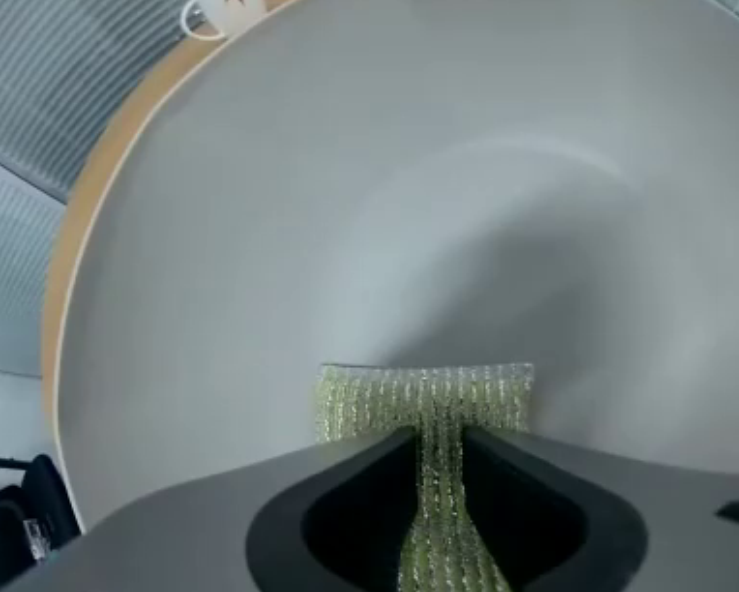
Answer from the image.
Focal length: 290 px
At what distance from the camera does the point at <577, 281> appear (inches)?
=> 4.5 inches.
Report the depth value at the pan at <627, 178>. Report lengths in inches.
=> 4.0 inches.
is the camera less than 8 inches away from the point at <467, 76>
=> Yes.
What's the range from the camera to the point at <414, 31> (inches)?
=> 4.2 inches.
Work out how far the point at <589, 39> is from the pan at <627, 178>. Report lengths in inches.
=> 2.9 inches.
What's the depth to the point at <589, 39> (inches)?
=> 3.3 inches.
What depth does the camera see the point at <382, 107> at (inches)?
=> 5.1 inches.
